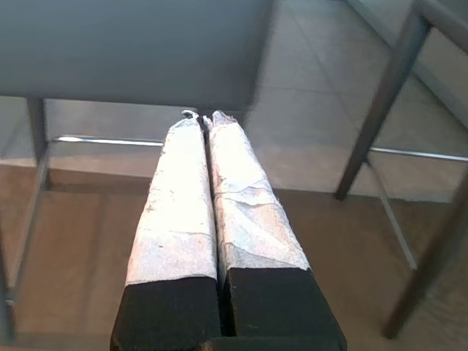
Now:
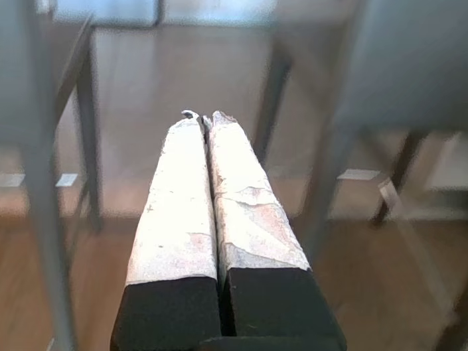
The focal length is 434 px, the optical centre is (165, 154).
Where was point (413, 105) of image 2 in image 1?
out of view
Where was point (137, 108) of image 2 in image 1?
hidden
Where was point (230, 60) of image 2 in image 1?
[305, 31]
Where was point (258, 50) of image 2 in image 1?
[333, 22]
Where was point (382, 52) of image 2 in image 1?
out of view
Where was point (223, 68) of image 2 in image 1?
[299, 39]
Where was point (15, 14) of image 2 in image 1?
out of view
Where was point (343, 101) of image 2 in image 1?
out of view
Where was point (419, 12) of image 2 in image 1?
out of view
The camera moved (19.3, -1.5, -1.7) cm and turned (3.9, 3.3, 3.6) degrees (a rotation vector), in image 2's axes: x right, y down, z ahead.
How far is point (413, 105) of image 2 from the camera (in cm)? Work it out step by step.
Same point in image 1: out of view, so can't triangulate
Depth by eye ≈ 55.6 cm
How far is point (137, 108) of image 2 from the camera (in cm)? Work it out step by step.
Same point in image 1: hidden, so can't triangulate
Depth by eye ≈ 170.4 cm
